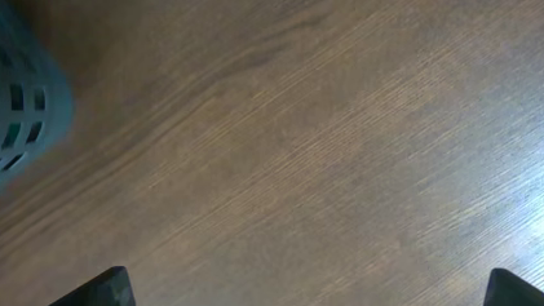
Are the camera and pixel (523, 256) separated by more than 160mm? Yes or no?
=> Yes
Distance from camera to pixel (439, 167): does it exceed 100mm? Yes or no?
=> Yes
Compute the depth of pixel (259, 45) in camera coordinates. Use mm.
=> 328
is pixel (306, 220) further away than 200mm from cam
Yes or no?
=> Yes
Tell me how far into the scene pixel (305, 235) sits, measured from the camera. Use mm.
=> 336
